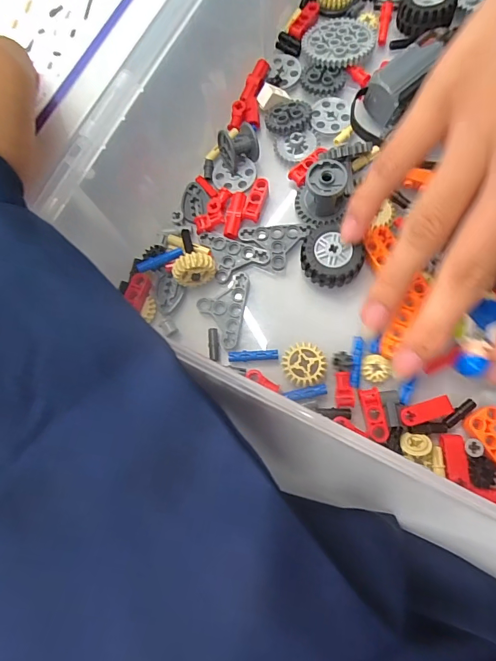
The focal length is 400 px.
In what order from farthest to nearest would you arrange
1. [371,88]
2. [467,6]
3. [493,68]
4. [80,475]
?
[467,6], [371,88], [493,68], [80,475]

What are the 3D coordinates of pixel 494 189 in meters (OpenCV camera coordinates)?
(0.084, -0.048, 0.134)

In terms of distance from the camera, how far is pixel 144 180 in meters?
0.220

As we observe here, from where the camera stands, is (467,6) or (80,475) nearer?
(80,475)

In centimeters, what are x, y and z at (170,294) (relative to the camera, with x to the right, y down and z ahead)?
(-3.9, -1.8, 20.0)

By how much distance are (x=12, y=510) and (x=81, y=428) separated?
0.075 ft

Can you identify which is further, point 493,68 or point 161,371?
point 493,68

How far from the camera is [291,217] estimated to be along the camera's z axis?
20.6cm

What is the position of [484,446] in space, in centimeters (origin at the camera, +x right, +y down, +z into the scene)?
(9.9, 4.8, 16.6)

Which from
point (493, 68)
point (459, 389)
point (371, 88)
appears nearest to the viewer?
point (493, 68)

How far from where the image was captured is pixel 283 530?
10.4cm

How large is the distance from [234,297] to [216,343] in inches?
0.98

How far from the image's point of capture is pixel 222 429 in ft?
0.354

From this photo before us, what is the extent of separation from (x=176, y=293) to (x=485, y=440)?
0.154m

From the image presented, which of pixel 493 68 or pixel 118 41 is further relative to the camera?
pixel 118 41

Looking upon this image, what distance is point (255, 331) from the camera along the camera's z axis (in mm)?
194

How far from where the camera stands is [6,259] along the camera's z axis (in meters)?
0.100

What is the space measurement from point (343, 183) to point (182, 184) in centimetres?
8.8

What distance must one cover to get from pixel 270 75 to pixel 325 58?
31mm

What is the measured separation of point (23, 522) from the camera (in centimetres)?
9.3

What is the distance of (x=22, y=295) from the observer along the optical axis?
98 mm

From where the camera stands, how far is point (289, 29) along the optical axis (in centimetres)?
23.7
